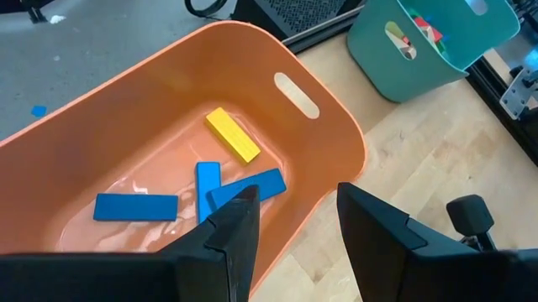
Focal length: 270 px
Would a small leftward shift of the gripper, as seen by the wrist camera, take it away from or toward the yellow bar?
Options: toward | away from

toward

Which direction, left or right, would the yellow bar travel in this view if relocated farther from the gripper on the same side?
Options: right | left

left

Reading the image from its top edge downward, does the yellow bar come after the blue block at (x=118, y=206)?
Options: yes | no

no

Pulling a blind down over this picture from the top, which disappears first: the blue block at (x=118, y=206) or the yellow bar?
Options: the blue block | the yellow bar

the yellow bar

